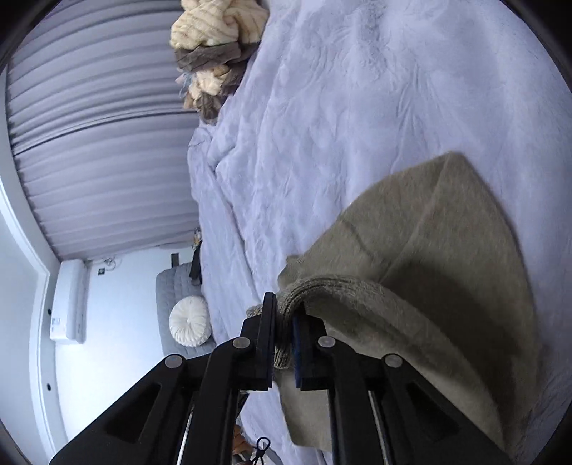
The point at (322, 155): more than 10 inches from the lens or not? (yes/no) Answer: no
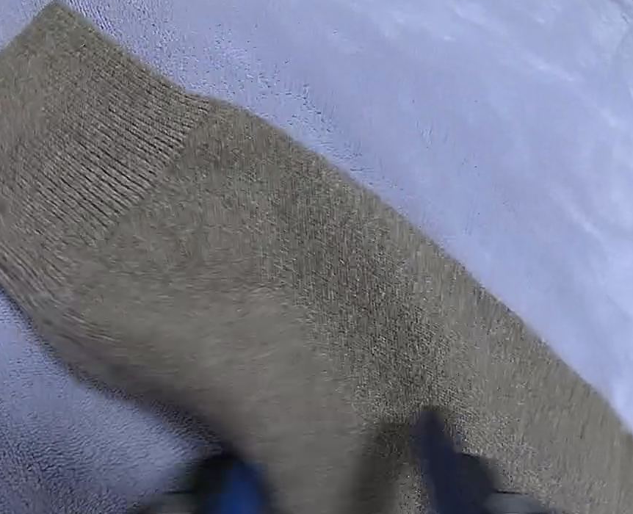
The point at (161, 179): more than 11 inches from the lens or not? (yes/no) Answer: no
